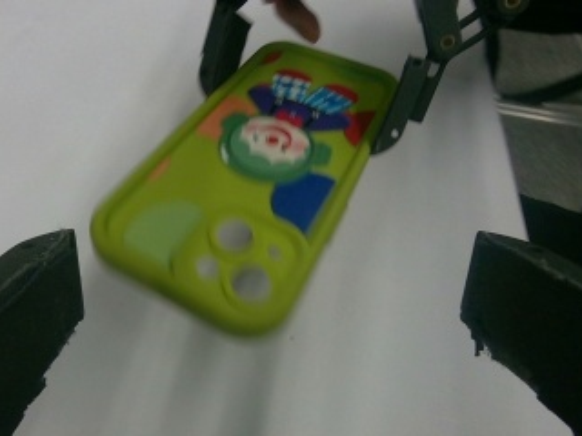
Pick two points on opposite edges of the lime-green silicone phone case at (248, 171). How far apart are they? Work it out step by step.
Real size ≈ 7.5 cm
Opposite edges: (175, 132), (339, 219)
Size in the image = √((339 - 175)² + (219 - 132)²) = 186 px
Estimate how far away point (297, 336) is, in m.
0.201
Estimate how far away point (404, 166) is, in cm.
26.7
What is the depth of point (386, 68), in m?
0.325
